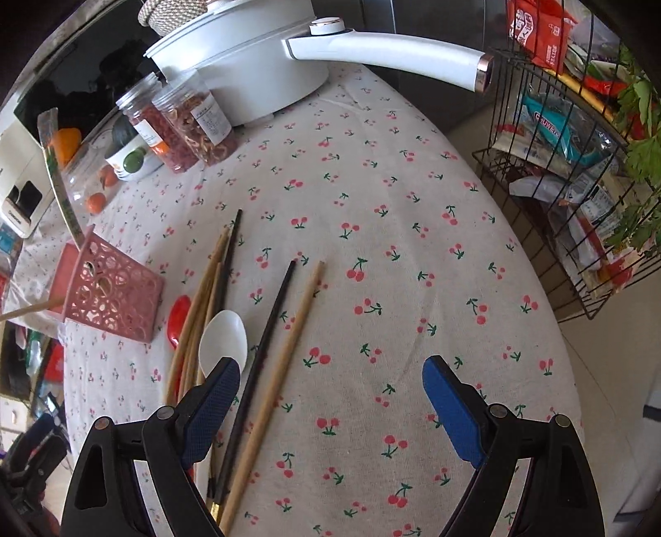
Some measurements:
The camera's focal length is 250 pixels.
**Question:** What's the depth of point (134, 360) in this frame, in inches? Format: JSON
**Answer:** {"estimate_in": 7.4}

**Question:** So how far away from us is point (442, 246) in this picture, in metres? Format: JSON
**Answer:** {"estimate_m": 0.168}

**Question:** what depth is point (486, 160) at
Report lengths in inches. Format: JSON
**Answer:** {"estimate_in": 12.0}

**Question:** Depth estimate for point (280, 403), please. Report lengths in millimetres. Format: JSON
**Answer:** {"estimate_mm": 153}

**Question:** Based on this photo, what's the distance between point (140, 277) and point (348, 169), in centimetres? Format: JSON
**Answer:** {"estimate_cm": 21.3}

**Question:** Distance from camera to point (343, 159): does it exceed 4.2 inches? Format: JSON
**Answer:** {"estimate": true}

